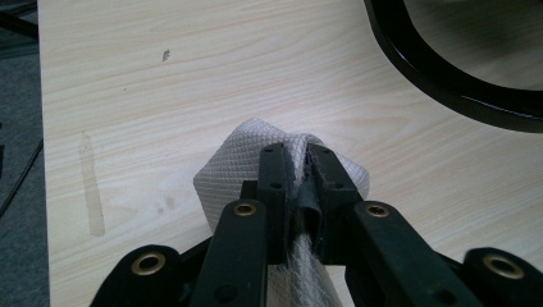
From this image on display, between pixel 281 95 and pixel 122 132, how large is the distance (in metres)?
0.140

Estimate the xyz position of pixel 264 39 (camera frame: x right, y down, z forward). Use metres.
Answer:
(-0.007, -0.119, 0.287)

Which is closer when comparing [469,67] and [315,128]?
[315,128]

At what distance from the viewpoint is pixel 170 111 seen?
24.2cm

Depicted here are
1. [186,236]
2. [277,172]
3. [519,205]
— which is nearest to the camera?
[277,172]

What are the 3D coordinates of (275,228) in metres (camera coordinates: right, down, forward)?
(0.001, 0.021, 0.080)

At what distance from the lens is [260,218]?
69mm

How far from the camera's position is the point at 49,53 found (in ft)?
0.864

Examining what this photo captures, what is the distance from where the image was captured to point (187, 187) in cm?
21.3

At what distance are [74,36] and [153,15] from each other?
7.8 centimetres

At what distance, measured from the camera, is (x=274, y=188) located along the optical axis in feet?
0.268

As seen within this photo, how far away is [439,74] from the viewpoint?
266mm

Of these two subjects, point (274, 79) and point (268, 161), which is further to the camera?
point (274, 79)

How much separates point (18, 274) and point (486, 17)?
1.112 metres

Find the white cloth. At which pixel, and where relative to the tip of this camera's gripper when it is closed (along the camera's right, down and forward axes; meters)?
(231, 173), offset (-0.030, 0.003, 0.032)

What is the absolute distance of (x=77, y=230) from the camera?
0.639 feet

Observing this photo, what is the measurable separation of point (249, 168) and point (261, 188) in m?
0.056

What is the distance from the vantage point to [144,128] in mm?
233
